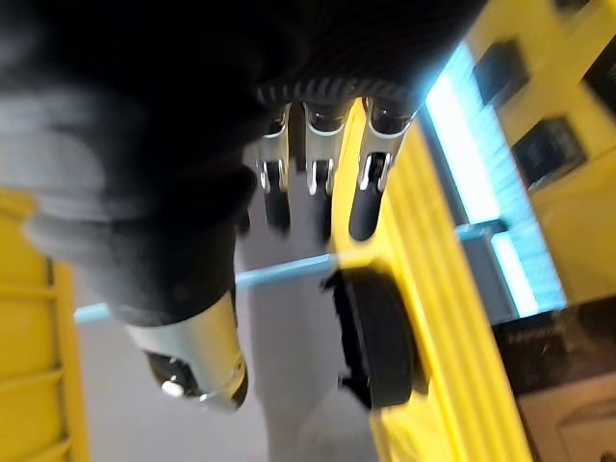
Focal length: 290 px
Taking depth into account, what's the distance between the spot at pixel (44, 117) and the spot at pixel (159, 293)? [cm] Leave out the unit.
4.1
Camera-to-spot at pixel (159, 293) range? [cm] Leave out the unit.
6.9
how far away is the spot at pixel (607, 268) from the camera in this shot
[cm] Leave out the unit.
48.0
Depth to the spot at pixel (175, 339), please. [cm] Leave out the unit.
8.2
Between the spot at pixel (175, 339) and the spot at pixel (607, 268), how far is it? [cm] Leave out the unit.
68.4
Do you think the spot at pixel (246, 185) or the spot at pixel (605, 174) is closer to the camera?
spot at pixel (246, 185)
